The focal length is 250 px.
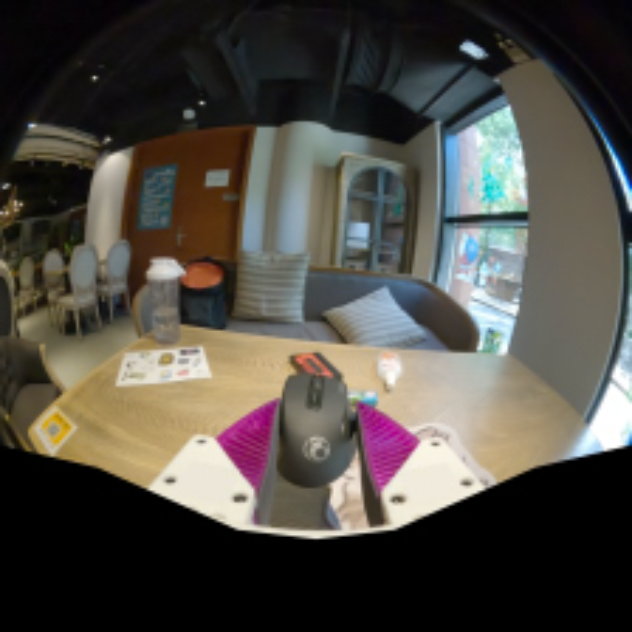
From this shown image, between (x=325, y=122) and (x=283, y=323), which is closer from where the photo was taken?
(x=283, y=323)

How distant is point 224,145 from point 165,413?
3166mm

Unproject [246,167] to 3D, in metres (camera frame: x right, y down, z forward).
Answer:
(-0.808, -1.706, 2.417)

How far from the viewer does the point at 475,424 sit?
36.2 cm

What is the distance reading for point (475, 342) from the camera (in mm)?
1112

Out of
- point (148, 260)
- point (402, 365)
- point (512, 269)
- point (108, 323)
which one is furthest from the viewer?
point (148, 260)

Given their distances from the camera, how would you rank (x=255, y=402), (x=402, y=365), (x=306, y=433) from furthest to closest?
(x=402, y=365) → (x=255, y=402) → (x=306, y=433)

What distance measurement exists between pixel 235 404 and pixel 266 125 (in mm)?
3078

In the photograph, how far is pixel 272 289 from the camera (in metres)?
1.447

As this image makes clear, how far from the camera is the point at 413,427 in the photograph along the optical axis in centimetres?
37.1

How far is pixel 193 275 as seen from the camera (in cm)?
138.1

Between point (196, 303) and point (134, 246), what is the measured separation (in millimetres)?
2498

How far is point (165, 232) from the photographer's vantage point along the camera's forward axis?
2.637 m

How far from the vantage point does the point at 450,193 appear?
5.949ft

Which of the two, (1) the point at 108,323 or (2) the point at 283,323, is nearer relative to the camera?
(2) the point at 283,323

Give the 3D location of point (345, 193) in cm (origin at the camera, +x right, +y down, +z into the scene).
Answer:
(29.1, -121.8, 225.5)

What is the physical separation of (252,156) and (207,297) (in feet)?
6.819

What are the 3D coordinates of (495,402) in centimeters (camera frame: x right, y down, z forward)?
(40.8, 19.9, 42.5)

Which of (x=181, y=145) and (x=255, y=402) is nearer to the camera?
(x=255, y=402)

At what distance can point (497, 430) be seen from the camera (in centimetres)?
33.2

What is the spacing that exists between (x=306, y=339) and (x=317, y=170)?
7.014 feet

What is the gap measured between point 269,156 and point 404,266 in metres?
2.024

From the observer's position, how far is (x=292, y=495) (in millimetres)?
238
